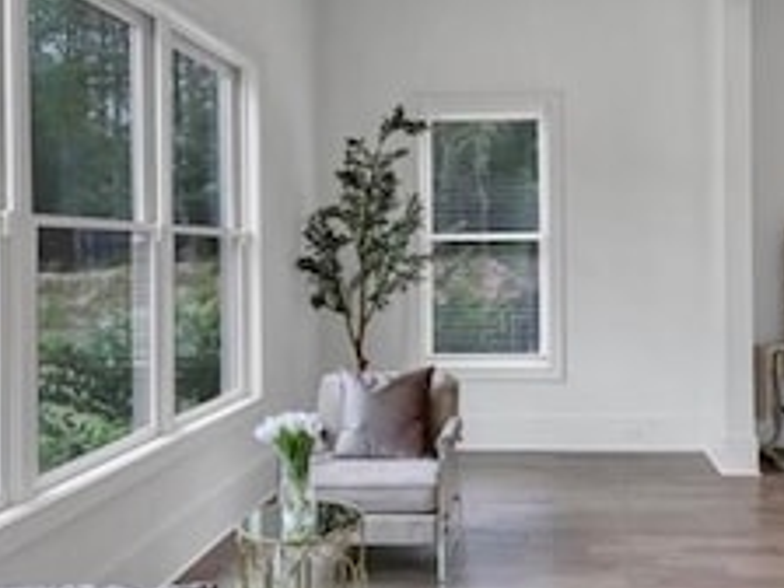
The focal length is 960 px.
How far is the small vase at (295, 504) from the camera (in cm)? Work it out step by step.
Edges: (294, 467), (299, 541)
Actual size ≈ 25.0 cm
Size in the image = √((299 − 294)² + (541 − 467)²) = 74 px
Distance from the camera = focal length × actual size / size in the image = 960 × 25.0 / 74 = 324.3 cm
